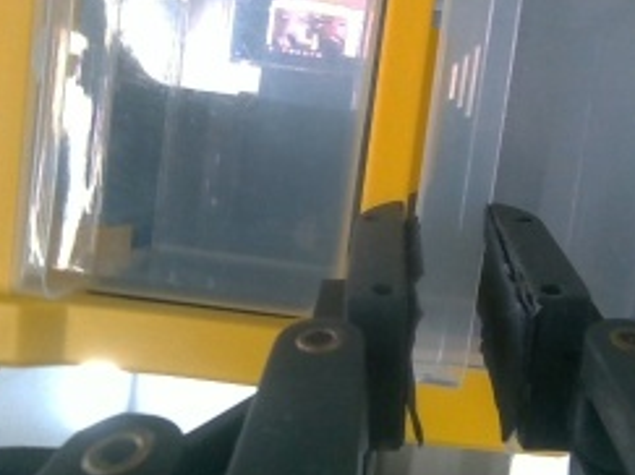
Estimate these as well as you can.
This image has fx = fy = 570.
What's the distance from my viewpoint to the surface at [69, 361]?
About 14.6 cm
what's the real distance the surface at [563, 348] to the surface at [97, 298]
About 11.5 cm
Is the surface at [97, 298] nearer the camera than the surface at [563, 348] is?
Nope
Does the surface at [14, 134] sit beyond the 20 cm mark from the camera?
Nope
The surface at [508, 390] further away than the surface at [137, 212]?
Nope
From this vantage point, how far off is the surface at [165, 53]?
About 14.5 cm
